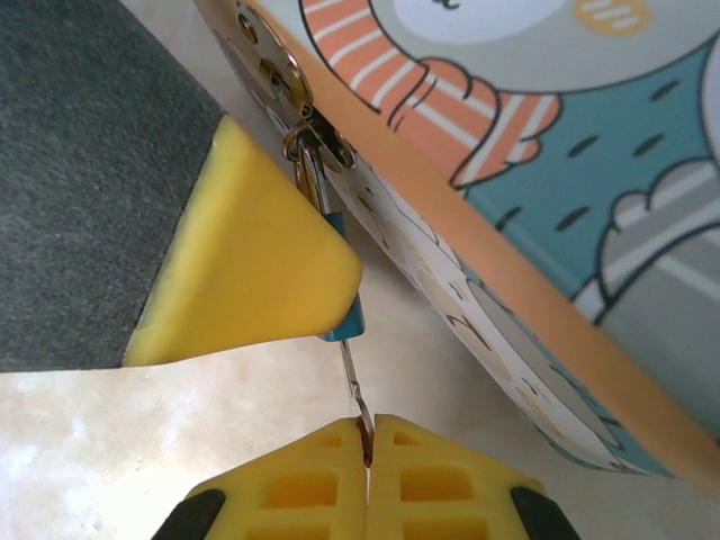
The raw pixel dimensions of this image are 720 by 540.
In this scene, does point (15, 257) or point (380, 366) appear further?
point (380, 366)

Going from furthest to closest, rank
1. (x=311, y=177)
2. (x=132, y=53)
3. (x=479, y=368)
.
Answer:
(x=479, y=368) → (x=311, y=177) → (x=132, y=53)

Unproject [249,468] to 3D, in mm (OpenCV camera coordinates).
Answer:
(-18, 31, 70)

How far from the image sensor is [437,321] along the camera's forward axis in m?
0.129

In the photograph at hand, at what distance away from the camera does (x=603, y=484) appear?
0.357ft

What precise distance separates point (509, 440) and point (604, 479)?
2.4cm

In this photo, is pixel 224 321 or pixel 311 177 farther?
pixel 311 177

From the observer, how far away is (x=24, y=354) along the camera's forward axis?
0.053 meters

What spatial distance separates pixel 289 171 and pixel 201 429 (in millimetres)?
87

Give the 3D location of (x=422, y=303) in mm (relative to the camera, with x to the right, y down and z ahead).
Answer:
(18, 8, 131)

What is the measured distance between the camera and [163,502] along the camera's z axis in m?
0.128

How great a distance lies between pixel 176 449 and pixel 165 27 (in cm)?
16.7

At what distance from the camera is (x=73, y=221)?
0.052m

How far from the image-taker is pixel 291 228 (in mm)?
68

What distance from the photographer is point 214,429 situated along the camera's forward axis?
13.2 centimetres

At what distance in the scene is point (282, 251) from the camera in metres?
0.069

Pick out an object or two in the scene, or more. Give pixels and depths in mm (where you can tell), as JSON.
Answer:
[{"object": "key", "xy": [352, 377]}, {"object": "hanging padlock", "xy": [348, 326], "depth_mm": 90}]
